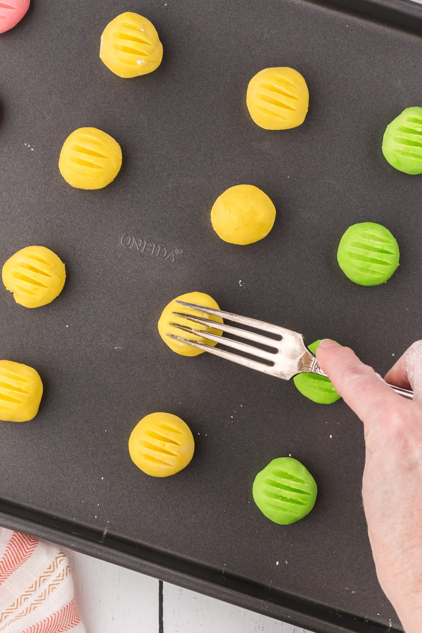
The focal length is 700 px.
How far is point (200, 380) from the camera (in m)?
0.39
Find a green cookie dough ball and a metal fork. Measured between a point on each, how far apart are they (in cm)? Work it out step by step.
Green cookie dough ball: pixel (285, 490), depth ≈ 36.6 cm
Metal fork: pixel (270, 361), depth ≈ 36.0 cm
Gap in the image plane ≈ 6.9 cm
Depth gap = 36.6 − 36.0 = 0.6 cm
Total distance = √(gap in the image plane² + depth gap²) = √(6.9² + 0.6²) = 6.9 cm
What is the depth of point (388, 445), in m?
0.28
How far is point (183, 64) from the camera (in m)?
0.39
